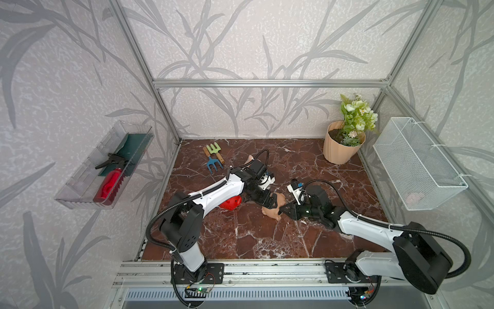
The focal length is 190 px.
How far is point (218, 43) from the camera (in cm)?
83.8
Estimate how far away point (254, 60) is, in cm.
90.1
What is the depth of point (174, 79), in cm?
95.6
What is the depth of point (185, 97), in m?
1.036
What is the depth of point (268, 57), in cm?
88.7
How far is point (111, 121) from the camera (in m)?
0.726
